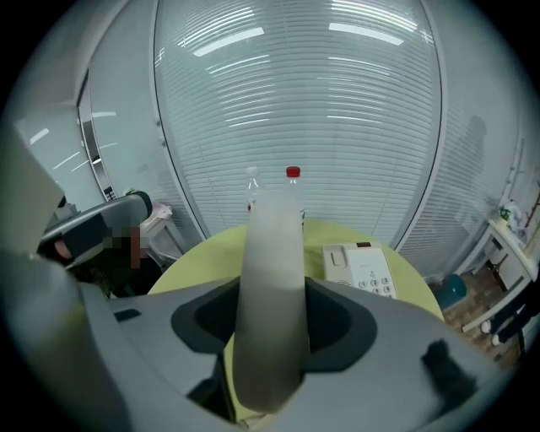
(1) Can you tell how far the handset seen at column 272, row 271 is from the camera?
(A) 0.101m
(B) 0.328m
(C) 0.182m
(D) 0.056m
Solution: A
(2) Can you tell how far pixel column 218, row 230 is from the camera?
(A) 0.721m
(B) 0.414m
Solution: A
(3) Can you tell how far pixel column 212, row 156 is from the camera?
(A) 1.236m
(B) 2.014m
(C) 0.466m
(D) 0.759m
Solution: C
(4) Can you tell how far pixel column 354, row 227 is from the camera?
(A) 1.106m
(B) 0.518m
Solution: B
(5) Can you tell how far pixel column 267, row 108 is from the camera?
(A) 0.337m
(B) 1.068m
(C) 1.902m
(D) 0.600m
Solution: A
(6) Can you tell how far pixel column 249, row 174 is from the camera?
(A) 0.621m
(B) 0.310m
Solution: B
